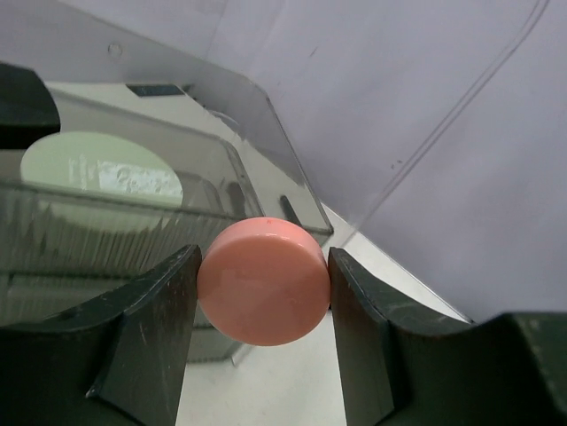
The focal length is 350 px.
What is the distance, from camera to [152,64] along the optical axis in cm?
57.8

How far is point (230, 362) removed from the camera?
11.41 inches

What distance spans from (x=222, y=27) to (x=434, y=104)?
401 mm

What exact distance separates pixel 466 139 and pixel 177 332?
541mm

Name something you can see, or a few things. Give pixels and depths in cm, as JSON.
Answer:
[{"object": "pink compact", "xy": [264, 280], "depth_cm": 13.3}]

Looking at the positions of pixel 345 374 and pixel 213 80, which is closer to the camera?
pixel 345 374

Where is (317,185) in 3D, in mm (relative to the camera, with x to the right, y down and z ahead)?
(76, -57, 653)

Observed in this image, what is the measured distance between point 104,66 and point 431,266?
2.013 ft

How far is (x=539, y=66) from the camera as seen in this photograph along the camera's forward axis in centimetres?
45.6

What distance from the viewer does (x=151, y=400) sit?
0.090 meters

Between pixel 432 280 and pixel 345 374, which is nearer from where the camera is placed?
pixel 345 374

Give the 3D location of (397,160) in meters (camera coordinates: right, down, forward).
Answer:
(0.200, -0.093, 0.575)

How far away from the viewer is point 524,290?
551mm

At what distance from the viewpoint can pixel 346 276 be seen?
109mm

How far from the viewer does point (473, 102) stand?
502 mm

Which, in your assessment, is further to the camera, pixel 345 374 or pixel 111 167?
pixel 111 167

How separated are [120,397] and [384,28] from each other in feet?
1.923

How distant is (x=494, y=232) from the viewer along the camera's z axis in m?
0.543
